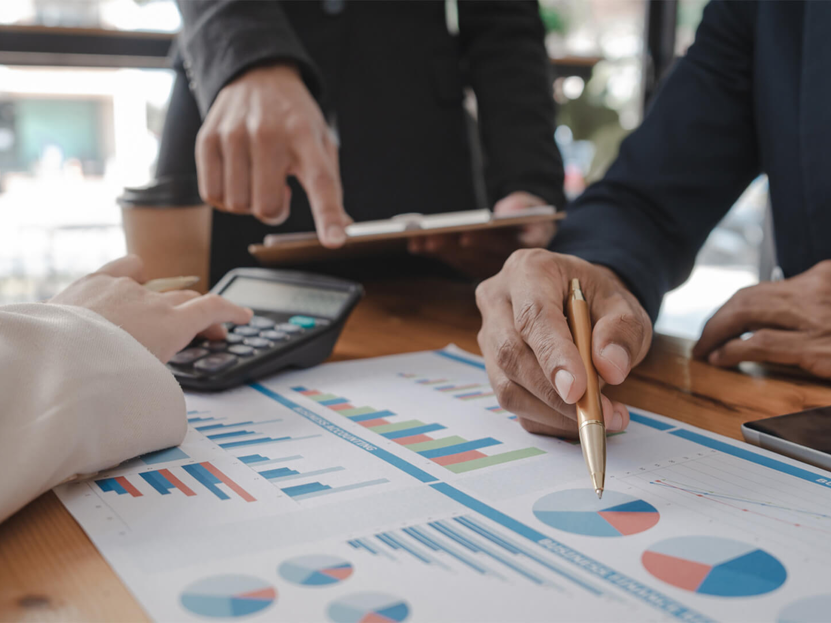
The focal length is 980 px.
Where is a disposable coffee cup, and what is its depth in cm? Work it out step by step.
Location: (168, 228)
Edge pixels: (147, 184), (202, 292)
Apparent span = sqrt((202 - 147)^2 + (292 - 184)^2) = 121 px
Actual span: about 11.4 cm
Depth = focal length * actual span / apparent span = 980 * 11.4 / 121 = 92.3 cm
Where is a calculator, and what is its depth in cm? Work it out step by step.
Location: (272, 328)
Edge pixels: (177, 377), (354, 282)
Apparent span = sqrt((354 - 177)^2 + (377 - 282)^2) = 201 px
Actual span: about 16.4 cm
Depth = focal length * actual span / apparent span = 980 * 16.4 / 201 = 80.0 cm
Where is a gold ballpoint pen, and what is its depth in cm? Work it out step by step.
Location: (592, 388)
Edge pixels: (575, 280), (599, 496)
Apparent span = sqrt((599 - 575)^2 + (496 - 280)^2) = 217 px
Actual span: about 12.9 cm
Depth = focal length * actual span / apparent span = 980 * 12.9 / 217 = 58.3 cm
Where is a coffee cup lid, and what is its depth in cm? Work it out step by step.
Location: (164, 193)
Edge pixels: (116, 199), (197, 190)
Apparent span = sqrt((197 - 116)^2 + (199 - 190)^2) = 81 px
Actual span: about 7.6 cm
Depth = focal length * actual span / apparent span = 980 * 7.6 / 81 = 92.0 cm
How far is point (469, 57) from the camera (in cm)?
126.0
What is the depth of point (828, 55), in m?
0.878
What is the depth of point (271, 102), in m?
0.888
